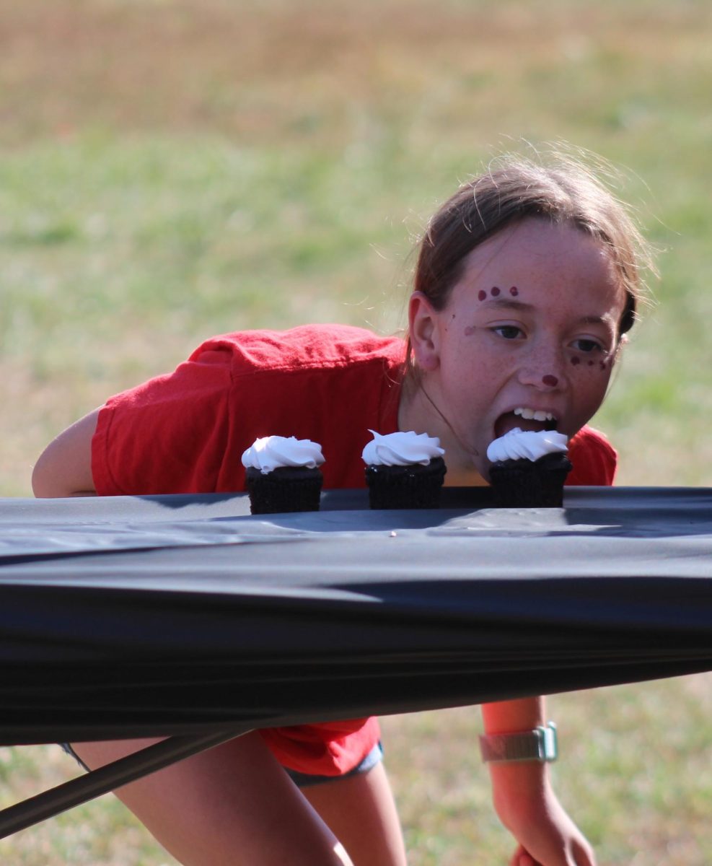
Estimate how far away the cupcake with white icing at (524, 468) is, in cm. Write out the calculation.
Endpoints: (488, 468), (571, 468)
Physical span ≈ 6.8 cm
Span in pixels = 571 - 488 = 83 px
Focal length ≈ 7840 px
Distance = focal length · physical span / span in pixels = 7840 · 6.8 / 83 = 642.3 cm
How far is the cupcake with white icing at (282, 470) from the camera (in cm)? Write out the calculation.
Endpoints: (241, 461), (324, 461)
Physical span ≈ 6.9 cm
Span in pixels = 324 - 241 = 83 px
Distance = focal length · physical span / span in pixels = 7840 · 6.9 / 83 = 651.8 cm
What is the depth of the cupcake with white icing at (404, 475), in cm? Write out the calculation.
Endpoints: (365, 470), (446, 470)
Physical span ≈ 6.7 cm
Span in pixels = 446 - 365 = 81 px
Distance = focal length · physical span / span in pixels = 7840 · 6.7 / 81 = 648.5 cm
